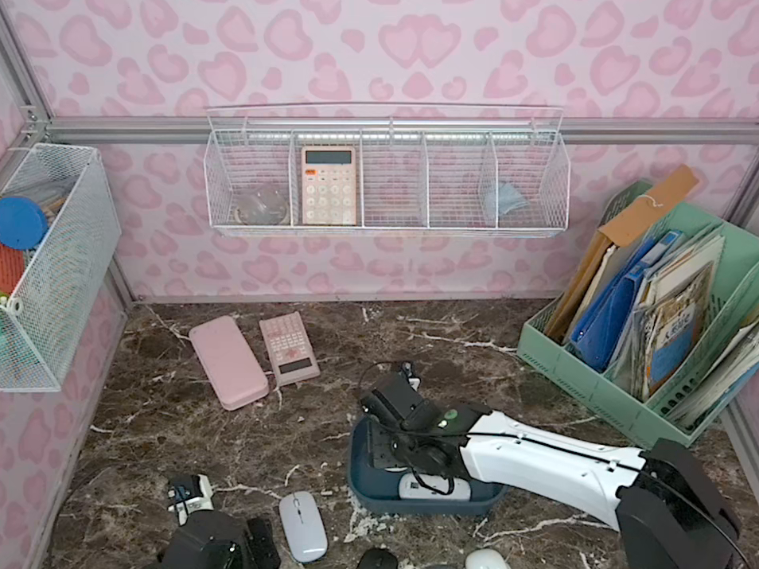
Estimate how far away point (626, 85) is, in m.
0.939
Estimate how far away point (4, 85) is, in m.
0.883
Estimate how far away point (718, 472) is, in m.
0.971
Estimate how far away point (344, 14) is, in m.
0.864
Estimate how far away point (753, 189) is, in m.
1.040
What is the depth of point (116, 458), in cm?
100.0
